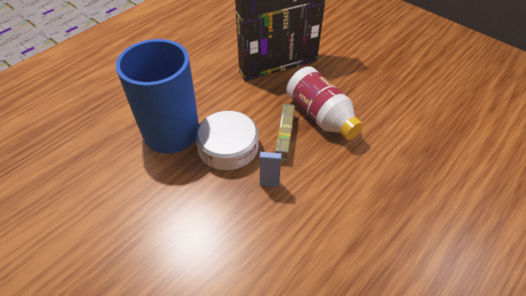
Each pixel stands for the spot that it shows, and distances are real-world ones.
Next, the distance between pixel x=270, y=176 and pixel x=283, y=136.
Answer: about 7 cm
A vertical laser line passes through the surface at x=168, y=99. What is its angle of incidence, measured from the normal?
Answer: about 89 degrees
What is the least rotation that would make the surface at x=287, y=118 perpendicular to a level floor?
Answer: about 90 degrees
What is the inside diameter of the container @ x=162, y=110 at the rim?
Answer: about 8 cm
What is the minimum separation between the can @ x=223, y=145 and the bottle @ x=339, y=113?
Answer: about 8 cm
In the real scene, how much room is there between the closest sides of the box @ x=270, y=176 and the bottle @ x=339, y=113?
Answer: about 10 cm
